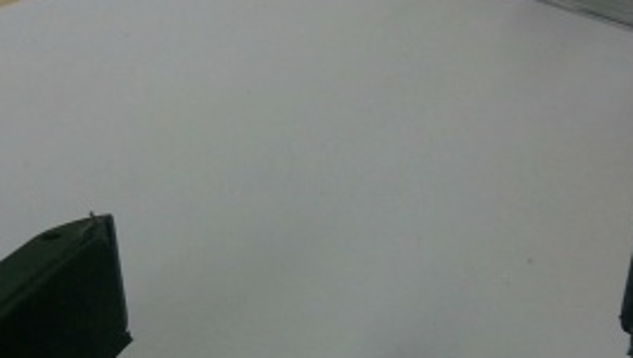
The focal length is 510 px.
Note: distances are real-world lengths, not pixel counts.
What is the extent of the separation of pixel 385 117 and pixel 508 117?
64 mm

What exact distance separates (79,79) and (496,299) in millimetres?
242

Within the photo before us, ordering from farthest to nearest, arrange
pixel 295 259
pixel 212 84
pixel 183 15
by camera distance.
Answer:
pixel 183 15, pixel 212 84, pixel 295 259

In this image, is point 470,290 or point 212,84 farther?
point 212,84

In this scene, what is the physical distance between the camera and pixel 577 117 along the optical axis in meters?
0.265

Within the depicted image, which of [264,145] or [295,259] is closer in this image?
[295,259]

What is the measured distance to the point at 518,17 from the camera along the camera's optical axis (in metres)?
0.342

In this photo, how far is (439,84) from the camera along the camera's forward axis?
28.5 cm

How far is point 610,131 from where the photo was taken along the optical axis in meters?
0.256

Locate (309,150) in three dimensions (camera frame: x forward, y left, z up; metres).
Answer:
(0.244, 0.003, 0.013)

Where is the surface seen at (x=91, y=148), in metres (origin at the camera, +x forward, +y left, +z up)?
(0.244, 0.106, 0.014)

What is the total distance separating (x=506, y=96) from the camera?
0.277m

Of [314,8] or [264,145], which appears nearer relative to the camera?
[264,145]

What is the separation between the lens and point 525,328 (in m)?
0.177

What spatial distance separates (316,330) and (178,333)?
0.047m

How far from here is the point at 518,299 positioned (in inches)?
7.28

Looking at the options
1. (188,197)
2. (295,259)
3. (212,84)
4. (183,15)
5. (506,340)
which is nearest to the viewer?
(506,340)

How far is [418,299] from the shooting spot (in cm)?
18.5

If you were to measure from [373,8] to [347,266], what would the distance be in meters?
0.216

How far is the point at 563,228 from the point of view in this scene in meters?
0.210

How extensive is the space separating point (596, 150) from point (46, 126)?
0.269m

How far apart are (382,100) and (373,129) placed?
0.080 ft

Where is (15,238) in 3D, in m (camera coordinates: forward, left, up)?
(0.204, 0.119, -0.024)
